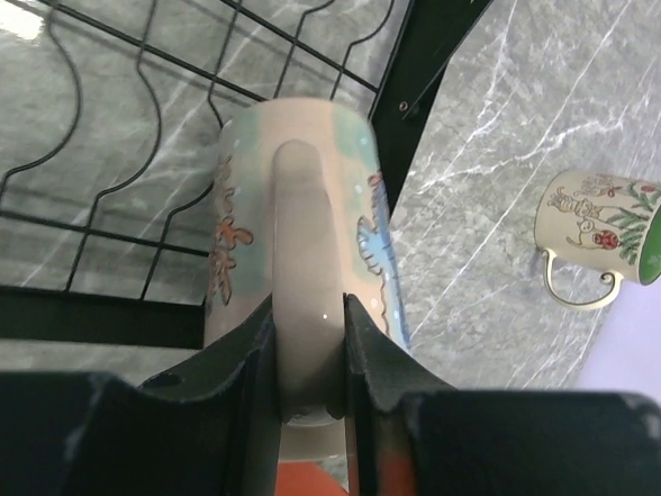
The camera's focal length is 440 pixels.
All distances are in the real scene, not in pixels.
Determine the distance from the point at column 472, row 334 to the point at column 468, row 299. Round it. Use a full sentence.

Measured in 3D, the distance from the point at column 472, row 334 to the point at column 468, row 299 is 5 centimeters.

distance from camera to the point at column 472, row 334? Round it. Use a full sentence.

The range from the camera to the point at column 472, row 334 is 48 centimeters.

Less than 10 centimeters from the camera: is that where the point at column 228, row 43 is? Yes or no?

no

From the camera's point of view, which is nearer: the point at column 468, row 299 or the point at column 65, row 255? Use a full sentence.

In this photo, of the point at column 468, row 299 and the point at column 65, row 255, the one closer to the camera is the point at column 65, row 255.

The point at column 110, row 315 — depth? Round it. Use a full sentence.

The point at column 110, row 315 is at a depth of 21 centimeters.

